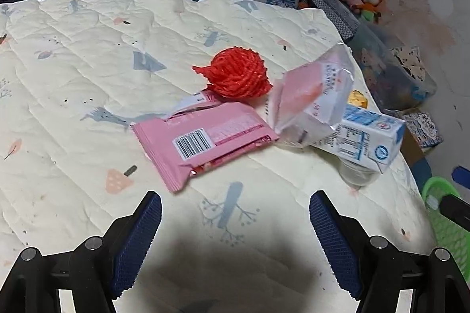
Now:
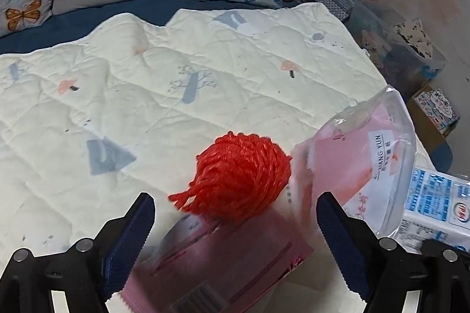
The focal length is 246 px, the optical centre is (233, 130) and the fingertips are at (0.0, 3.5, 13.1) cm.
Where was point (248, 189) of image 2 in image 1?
[239, 71]
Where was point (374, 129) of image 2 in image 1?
[326, 63]
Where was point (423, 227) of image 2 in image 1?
[351, 129]
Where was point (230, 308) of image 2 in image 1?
[214, 149]
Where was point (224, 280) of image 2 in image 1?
[213, 130]
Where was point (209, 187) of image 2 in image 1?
[214, 67]
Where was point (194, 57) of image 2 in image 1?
[216, 24]
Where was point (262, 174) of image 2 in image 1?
[249, 63]
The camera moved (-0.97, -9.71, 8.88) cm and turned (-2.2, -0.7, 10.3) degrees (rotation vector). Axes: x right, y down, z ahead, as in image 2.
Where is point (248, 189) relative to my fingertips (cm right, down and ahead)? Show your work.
Match in image 1: (239, 71)
Lens distortion: small
Corrected for the turn = (239, 71) rotated by (2.2, 0.7, -10.3) degrees = (230, 61)
Shift in y = 61 - 189 = -128 px
Pixels from centre = 61 - 130 = -69 px
Depth = (focal length * move down - pixels from centre * move ahead) / shift = (246 * (-9.71) - (-69) * 8.88) / (-128) = (-2388.66 - (-612.72)) / (-128) = -1775.94 / (-128) = 13.9 cm
Right of the camera = (x - centre x) * depth / focal length = (248 - 233) * 13.9 / 246 = 0.8 cm
Down from the camera = (y - centre y) * depth / focal length = (189 - 130) * 13.9 / 246 = 3.3 cm
From the fingertips = (right, down, depth) - fingertips = (0.8, 3.3, 13.9) - (0.0, 3.5, 13.1) = (0.8, -0.2, 0.8) cm
Between the fingers? maybe
